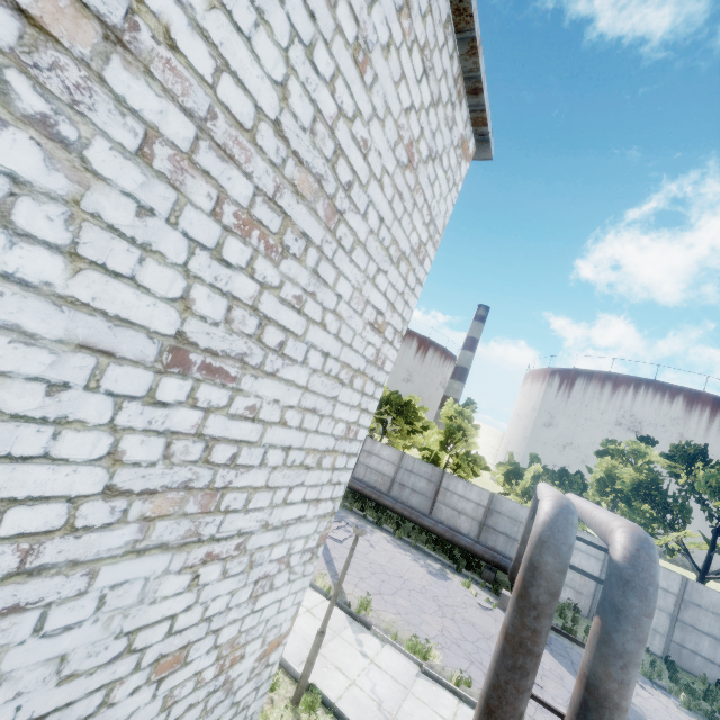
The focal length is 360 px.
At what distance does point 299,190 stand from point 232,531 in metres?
3.73

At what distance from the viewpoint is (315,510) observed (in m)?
5.55

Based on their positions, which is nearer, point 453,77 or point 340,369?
point 340,369

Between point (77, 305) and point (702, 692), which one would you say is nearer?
point (77, 305)

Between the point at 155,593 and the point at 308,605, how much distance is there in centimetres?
784

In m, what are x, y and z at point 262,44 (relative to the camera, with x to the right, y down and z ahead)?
(-0.76, -2.47, 2.81)

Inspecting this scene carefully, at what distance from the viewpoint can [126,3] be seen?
6.77ft

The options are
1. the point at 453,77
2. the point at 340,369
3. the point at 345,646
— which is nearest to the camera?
the point at 340,369

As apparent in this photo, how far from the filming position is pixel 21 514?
231 cm

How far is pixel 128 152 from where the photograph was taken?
2.27 m

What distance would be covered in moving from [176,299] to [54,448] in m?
1.27

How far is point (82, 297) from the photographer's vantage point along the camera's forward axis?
2268 millimetres

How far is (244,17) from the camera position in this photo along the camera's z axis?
104 inches

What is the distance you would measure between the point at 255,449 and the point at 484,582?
648 inches

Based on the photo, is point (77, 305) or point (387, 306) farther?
point (387, 306)

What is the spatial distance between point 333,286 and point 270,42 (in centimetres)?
228

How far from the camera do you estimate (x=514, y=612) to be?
5.23 meters

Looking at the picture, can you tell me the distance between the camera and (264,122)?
9.89ft

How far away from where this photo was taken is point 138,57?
2180mm

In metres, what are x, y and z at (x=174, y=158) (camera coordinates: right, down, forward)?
(-1.29, -1.40, 2.50)

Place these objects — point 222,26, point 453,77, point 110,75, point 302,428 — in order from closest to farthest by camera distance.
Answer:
point 110,75
point 222,26
point 302,428
point 453,77

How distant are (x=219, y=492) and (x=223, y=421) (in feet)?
2.66

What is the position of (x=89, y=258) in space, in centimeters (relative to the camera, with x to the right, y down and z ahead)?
(-168, -63, 224)
